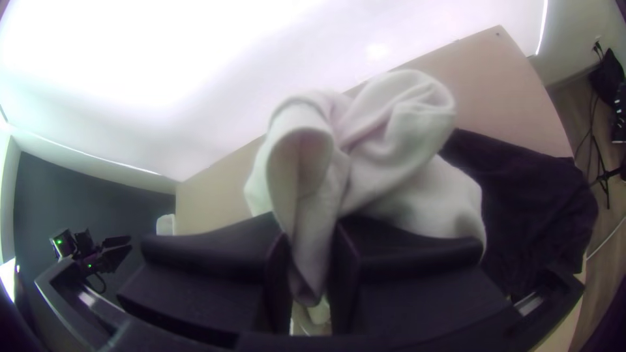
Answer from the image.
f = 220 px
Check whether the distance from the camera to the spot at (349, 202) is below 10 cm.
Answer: yes
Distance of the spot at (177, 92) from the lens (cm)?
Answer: 51.8 cm
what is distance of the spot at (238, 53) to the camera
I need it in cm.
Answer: 44.1 cm
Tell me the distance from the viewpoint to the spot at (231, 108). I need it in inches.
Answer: 24.6 in
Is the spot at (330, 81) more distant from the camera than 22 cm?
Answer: yes
